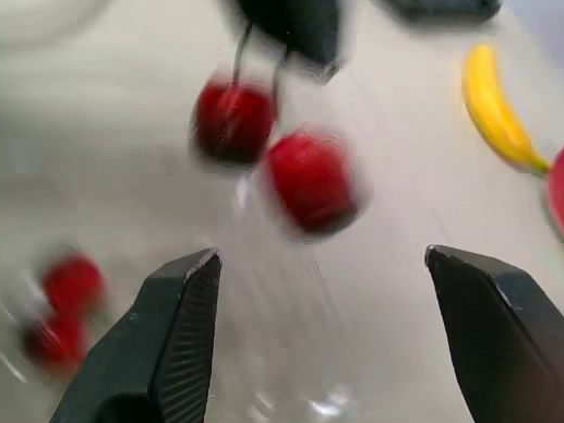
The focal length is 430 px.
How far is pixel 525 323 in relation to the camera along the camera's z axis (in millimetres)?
62

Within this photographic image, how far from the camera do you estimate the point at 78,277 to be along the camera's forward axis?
221 millimetres

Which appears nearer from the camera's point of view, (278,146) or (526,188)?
(278,146)

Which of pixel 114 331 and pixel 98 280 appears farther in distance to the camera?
pixel 98 280

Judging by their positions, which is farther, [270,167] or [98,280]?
[98,280]

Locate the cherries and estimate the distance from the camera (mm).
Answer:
(311,181), 119 mm

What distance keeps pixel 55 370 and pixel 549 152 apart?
503mm

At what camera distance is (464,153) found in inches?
16.37

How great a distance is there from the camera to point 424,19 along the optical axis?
516 millimetres

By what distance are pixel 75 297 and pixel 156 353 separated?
18.0 centimetres

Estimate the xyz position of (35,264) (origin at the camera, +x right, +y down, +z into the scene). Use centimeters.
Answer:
(-13.6, 2.9, 23.4)

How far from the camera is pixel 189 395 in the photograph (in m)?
0.069

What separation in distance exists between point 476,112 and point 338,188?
1.296 ft

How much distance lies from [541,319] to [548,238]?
386 millimetres

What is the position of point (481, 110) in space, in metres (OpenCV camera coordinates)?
(0.211, -0.106, 0.449)

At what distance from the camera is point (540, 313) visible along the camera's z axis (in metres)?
0.064

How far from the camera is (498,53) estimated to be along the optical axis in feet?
1.845

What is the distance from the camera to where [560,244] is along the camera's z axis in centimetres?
38.9
